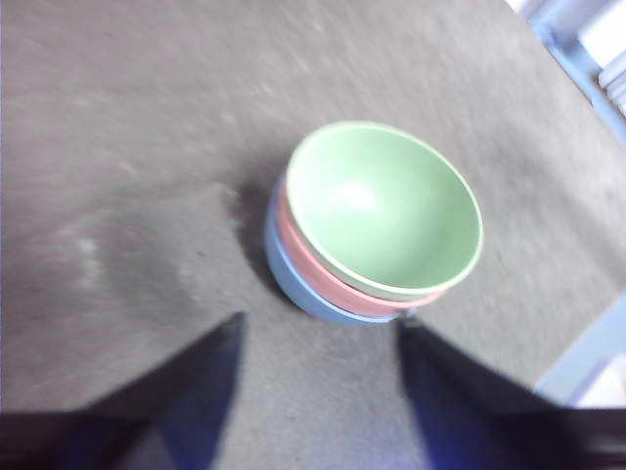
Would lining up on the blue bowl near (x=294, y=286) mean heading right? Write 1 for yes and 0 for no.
0

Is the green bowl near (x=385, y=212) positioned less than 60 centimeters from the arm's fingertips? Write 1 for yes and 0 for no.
1

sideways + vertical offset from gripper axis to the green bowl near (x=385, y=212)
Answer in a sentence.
Aligning the claw with the green bowl near (x=385, y=212) in the tool frame takes 61 millimeters to the right and 53 millimeters down.

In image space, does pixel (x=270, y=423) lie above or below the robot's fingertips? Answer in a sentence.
In the picture, pixel (x=270, y=423) is below the robot's fingertips.

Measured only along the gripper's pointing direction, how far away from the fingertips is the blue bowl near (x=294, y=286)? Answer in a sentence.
Projected onto the approach axis, the distance from the fingertips to the blue bowl near (x=294, y=286) comes to 171 millimeters.

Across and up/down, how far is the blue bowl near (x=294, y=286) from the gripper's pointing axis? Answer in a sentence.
To center the blue bowl near (x=294, y=286) on the tool axis, the gripper moves 18 millimeters to the left and 74 millimeters down.

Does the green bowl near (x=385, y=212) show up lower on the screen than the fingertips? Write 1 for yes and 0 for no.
0.

